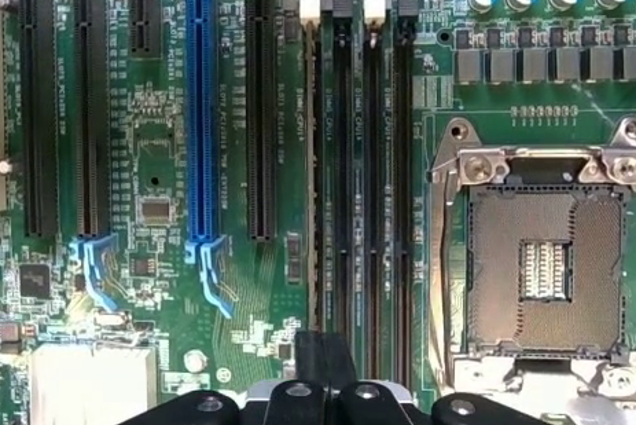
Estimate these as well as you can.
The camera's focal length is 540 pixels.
the processor socket measured width: 1.9 inches
measured depth of the processor socket: 7.2 inches
